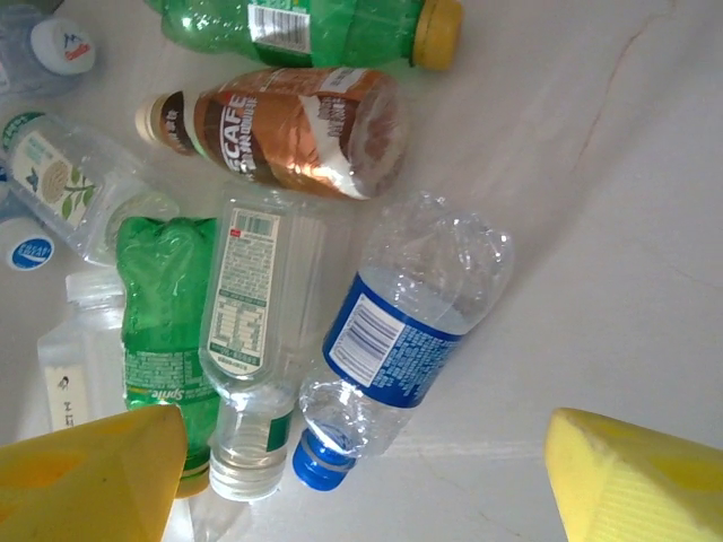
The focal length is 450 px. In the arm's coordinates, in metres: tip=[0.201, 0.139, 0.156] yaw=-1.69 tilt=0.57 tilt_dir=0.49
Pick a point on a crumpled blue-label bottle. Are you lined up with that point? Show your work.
Crumpled blue-label bottle: pixel (408, 328)
Spot straight below the gripper: (445, 349)
Gap right in the picture ≈ -0.014 m
Gap up in the picture ≈ 0.009 m
Picture right, in the arm's axes = (cos(yaw), sin(yaw)) = (cos(-1.69), sin(-1.69)) = (-0.119, -0.993)
Picture up, in the arm's axes = (-sin(yaw), cos(yaw)) = (0.993, -0.119)
Move = gap right × picture right + gap up × picture up = -0.014 × (-0.119, -0.993) + 0.009 × (0.993, -0.119) = (0.011, 0.013) m
Target = tip + move = (0.201, 0.139) + (0.011, 0.013) = (0.212, 0.152) m
Length of the move = √(0.011² + 0.013²) = 0.017 m
Lined up (within 0.02 m)? 0.017 < 0.02, so yes
